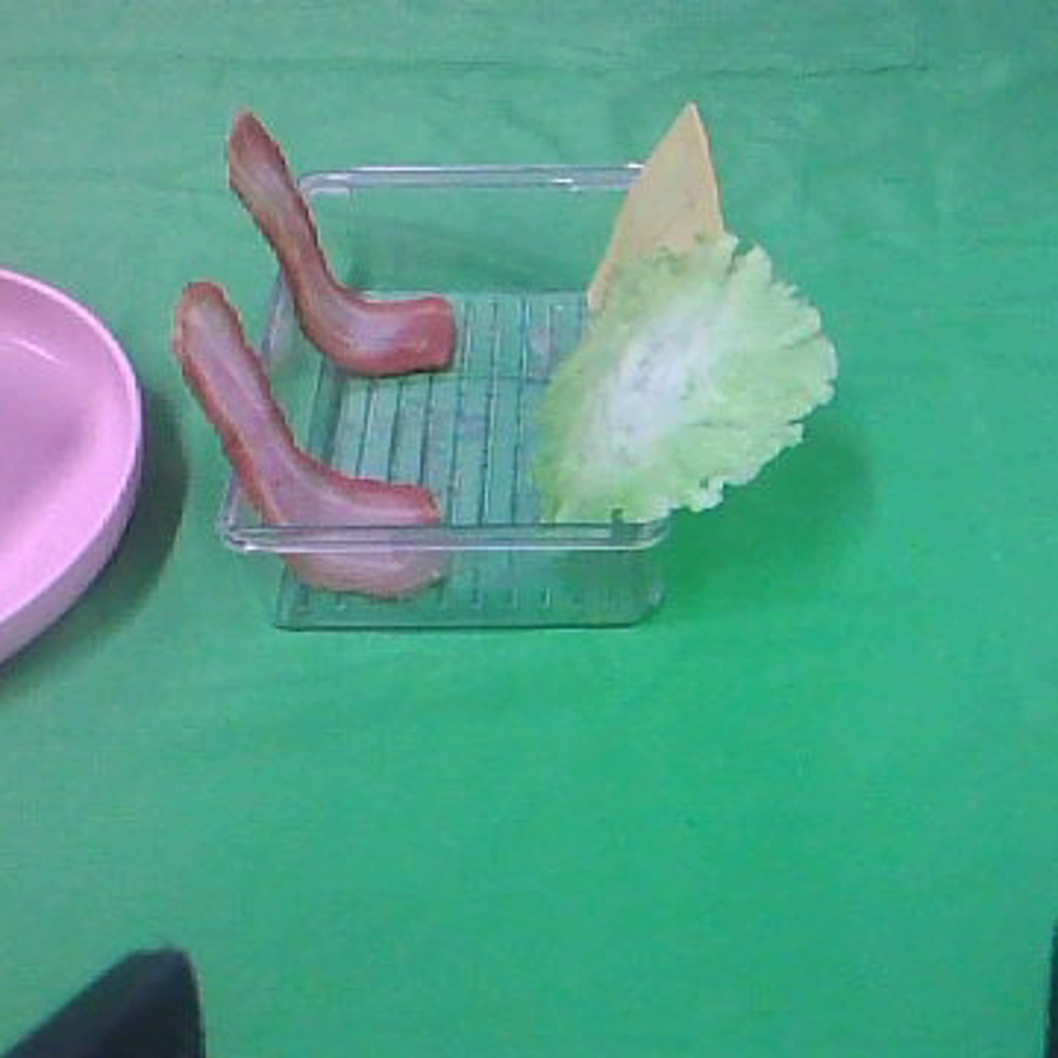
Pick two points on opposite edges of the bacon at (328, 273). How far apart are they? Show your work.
Real span ≈ 9.6 cm
Edges: (229, 177), (427, 369)
Span in pixels = √((427 − 229)² + (369 − 177)²) = 276 px
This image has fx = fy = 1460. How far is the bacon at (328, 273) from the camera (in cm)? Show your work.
Distance from the camera = focal length × real span / span in pixels = 1460 × 9.6 / 276 = 50.8 cm
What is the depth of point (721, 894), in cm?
39.6
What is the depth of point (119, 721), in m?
0.437
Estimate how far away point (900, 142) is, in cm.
63.1
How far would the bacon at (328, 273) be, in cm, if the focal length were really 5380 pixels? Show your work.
Distance from the camera = focal length × real span / span in pixels = 5380 × 9.6 / 276 = 187.1 cm
